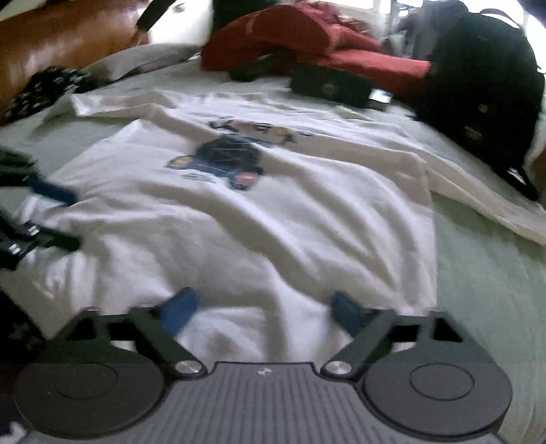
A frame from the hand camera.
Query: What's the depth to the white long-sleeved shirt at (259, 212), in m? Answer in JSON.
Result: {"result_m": 0.196}
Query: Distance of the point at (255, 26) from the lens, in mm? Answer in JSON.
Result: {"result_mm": 676}
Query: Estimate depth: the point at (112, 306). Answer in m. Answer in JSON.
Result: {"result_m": 0.136}
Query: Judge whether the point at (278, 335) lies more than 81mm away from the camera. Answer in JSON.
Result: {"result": true}
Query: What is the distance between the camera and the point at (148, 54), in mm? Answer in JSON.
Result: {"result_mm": 926}
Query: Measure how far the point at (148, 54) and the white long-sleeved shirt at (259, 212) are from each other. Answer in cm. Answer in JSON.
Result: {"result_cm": 126.5}
